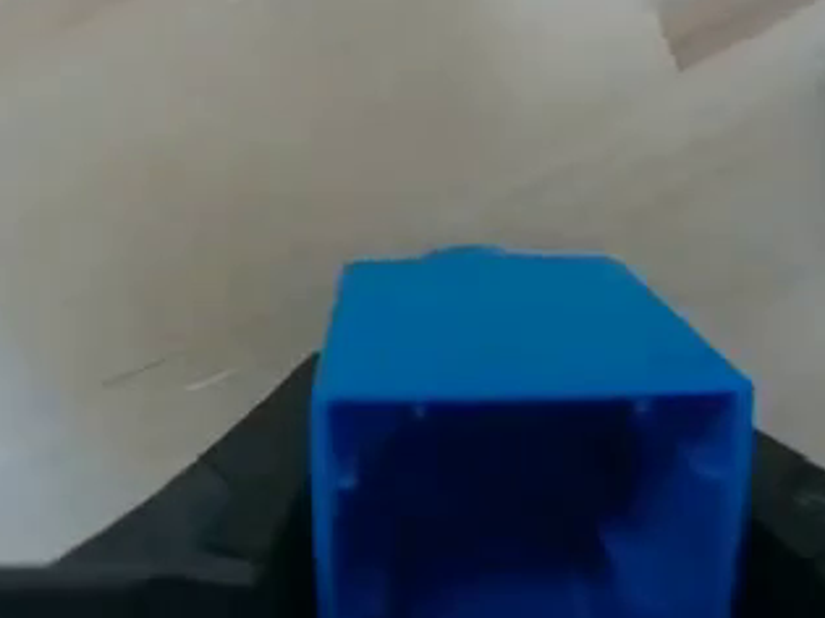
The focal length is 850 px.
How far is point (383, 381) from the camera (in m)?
0.07
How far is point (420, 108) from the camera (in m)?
0.12
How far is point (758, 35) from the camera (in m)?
0.12
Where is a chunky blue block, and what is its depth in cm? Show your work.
Pixel: (532, 417)
Opposite edges: (312, 476), (747, 476)
Size in the image = 747 - 312 = 435 px
Real size ≈ 3.3 cm
Distance from the camera = focal length · real size / size in the image = 850 · 3.3 / 435 = 6.4 cm
